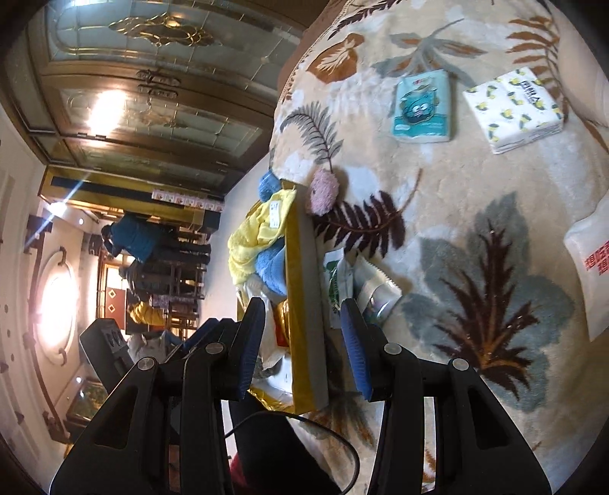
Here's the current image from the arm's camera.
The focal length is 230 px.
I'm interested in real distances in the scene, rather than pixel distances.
**Question:** Length of the straight line joining the spot at pixel (270, 208) and the spot at pixel (501, 248)?
**Answer:** ~247 mm.

**Question:** In this picture, how far from the camera is the spot at pixel (270, 208)?
**Answer:** ~284 mm.

**Question:** What depth does the camera see the spot at pixel (482, 366) at?
**Answer:** ~114 mm.

**Question:** What distance is there between the spot at pixel (434, 237) and the spot at pixel (216, 307)?
**Answer:** ~2506 mm.

**Question:** How far back from the lens is the spot at pixel (501, 248)?
**Answer:** ~120 mm.

**Question:** Need the closer of the spot at pixel (149, 218) and the spot at pixel (434, 237) to the camera.
**Answer:** The spot at pixel (434, 237).

**Question:** The spot at pixel (216, 307) and the spot at pixel (340, 275): which is further from the camera?
**Answer:** The spot at pixel (216, 307).

